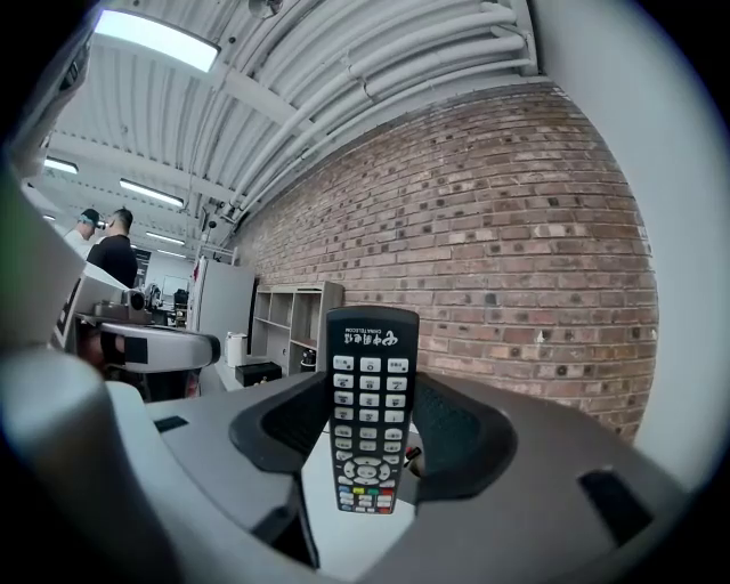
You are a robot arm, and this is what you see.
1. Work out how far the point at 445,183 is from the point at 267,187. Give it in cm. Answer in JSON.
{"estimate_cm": 198.3}
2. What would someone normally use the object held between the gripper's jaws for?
It is normally used to control a TV or set-top box from a distance.
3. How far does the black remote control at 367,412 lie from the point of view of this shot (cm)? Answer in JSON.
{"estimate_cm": 9.0}
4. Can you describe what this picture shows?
A gripper holds a black remote control upside down in a room with a brick wall, white ceiling pipes, shelves and two people in the background.
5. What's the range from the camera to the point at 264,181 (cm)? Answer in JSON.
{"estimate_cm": 162.0}
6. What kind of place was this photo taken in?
An indoor workspace with a brick wall
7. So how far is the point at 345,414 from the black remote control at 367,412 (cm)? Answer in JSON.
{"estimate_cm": 1.4}
